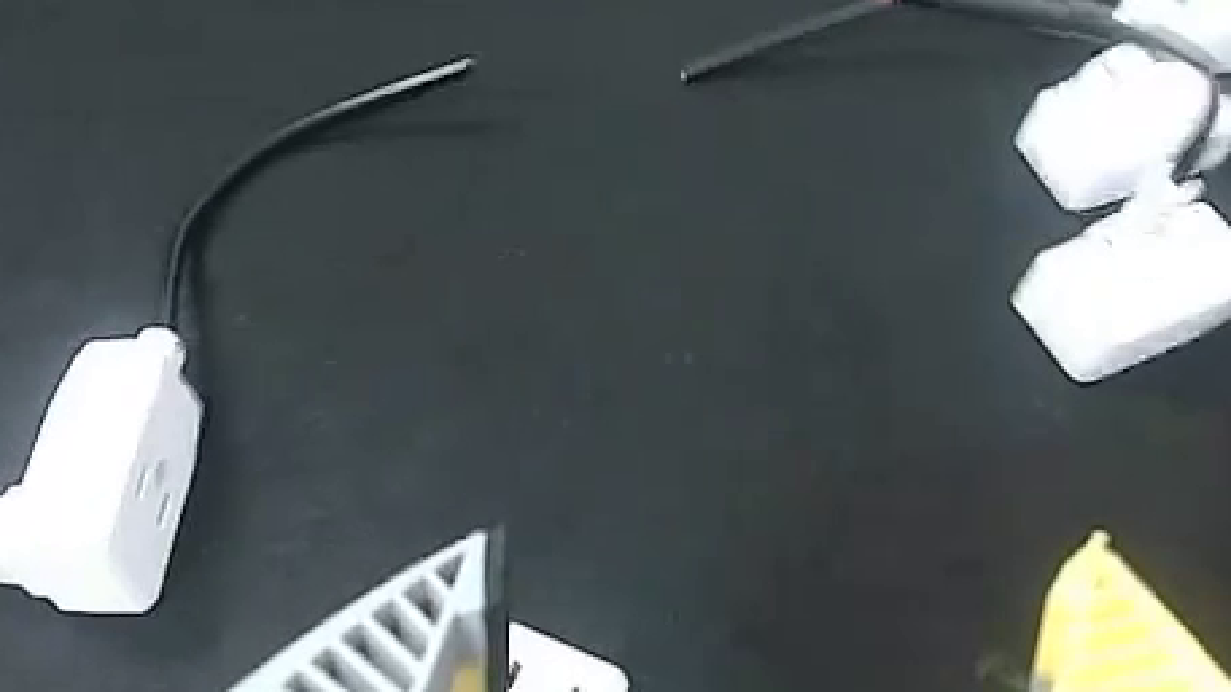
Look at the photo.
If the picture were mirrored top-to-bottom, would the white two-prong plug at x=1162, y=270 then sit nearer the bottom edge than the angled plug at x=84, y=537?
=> Yes
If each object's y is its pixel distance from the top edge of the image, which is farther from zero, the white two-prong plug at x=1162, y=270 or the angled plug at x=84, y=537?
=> The angled plug
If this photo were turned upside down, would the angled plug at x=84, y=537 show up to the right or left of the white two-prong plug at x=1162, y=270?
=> Right
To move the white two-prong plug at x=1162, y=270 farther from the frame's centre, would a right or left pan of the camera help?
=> Left
